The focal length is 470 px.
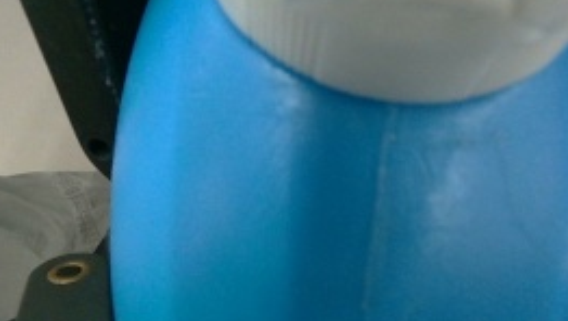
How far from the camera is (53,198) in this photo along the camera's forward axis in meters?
0.421

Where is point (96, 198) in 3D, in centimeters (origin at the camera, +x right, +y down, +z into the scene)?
(-17.5, 3.5, 43.2)

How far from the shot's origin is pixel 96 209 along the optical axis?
0.426m

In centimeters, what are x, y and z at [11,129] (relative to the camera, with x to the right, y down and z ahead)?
(-62.9, -7.3, 106.2)

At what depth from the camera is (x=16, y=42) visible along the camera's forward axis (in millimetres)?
1174

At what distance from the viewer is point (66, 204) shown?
42.0cm

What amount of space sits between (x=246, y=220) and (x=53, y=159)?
43.13 inches

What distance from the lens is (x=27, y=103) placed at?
109.3 cm

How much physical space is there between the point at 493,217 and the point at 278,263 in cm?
2.7

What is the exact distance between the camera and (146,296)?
6.4 centimetres

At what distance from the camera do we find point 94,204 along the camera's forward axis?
427 millimetres

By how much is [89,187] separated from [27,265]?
0.088 meters

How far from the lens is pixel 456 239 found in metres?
0.058

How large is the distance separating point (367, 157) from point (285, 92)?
0.012 metres

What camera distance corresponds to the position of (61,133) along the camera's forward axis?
1.055 meters

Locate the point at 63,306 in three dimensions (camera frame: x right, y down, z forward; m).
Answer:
(-0.034, 0.022, 0.070)
